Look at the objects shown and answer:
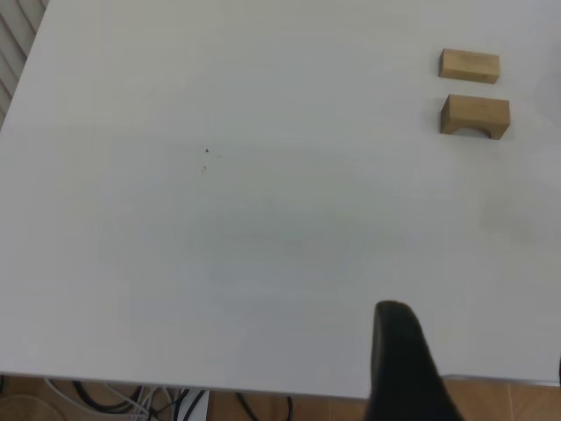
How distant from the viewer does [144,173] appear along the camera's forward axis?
524 millimetres

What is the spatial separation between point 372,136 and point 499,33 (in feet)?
0.688

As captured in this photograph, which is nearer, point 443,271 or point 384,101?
point 443,271

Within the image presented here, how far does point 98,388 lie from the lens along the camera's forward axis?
3.875 feet

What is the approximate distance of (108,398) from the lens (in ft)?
3.846

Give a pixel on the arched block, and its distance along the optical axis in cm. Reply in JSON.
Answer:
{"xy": [474, 116], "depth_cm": 52.7}

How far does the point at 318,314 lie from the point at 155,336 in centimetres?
14.0

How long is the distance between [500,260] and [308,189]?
0.188m

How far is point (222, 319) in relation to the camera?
0.462m

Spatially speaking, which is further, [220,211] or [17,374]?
[220,211]

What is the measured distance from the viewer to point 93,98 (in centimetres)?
56.3

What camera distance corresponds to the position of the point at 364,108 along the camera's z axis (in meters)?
0.566

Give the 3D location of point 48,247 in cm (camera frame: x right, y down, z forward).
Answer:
(-21.3, 2.8, 48.6)

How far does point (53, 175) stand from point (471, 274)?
0.402m

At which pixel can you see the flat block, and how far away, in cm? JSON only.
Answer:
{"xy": [470, 66], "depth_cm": 57.5}

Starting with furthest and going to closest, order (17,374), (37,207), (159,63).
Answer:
(159,63)
(37,207)
(17,374)

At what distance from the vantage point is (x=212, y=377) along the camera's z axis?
44.2cm

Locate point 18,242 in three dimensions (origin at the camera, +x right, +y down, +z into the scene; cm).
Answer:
(-24.1, 2.3, 48.8)

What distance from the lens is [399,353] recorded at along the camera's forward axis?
99 millimetres
